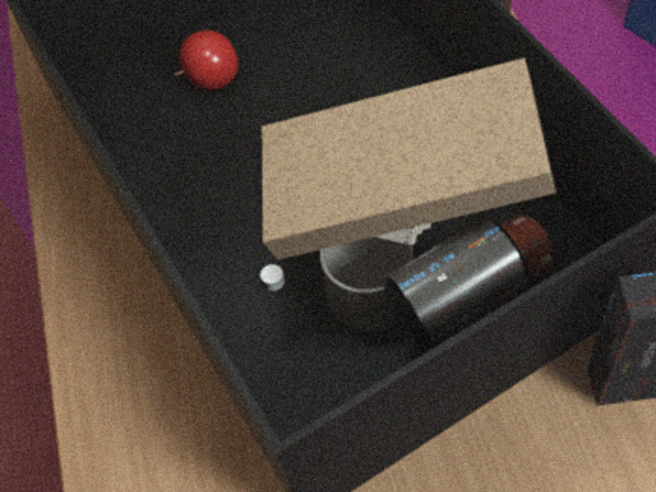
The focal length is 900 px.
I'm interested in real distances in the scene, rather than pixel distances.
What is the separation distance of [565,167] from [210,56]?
16.02 inches

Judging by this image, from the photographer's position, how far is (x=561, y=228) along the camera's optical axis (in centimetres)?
91.6

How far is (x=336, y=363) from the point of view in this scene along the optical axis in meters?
0.86

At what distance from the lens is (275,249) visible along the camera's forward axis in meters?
0.80

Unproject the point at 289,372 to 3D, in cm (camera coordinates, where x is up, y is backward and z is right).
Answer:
(-11.8, -85.9, -3.5)

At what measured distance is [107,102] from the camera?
3.484 ft

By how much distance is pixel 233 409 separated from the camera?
0.85 meters

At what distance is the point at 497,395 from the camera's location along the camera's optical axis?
2.708 feet

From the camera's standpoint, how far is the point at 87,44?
1066 millimetres

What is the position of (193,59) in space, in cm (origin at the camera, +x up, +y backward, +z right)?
(20.4, -101.0, -14.5)

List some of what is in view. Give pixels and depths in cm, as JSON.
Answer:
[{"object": "can", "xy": [457, 283], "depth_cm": 74.7}, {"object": "mug", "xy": [363, 274], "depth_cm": 90.4}]

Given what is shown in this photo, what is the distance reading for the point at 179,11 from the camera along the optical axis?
1093mm
